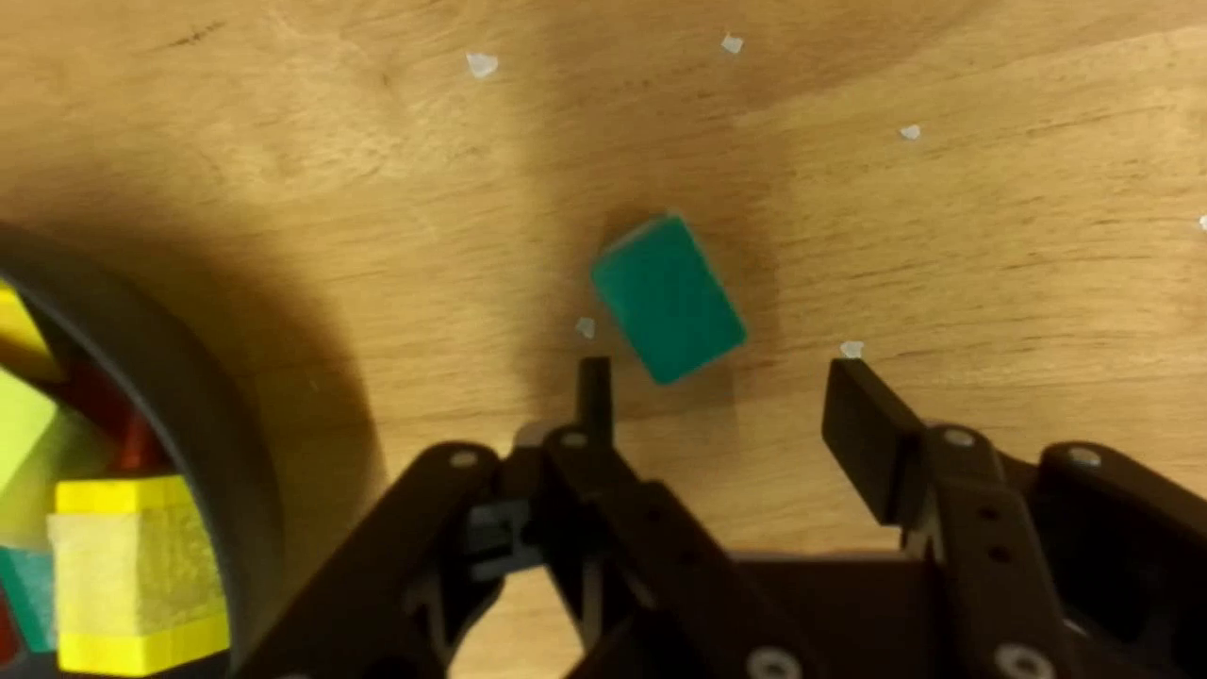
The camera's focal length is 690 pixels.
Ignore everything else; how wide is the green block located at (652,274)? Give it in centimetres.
2.3 centimetres.
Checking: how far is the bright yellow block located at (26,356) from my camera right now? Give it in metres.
0.159 metres.
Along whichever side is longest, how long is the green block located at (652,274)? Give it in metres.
0.034 metres.
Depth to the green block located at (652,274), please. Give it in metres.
0.152 metres.
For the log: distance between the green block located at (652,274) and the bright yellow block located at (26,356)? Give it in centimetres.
14.4 centimetres.
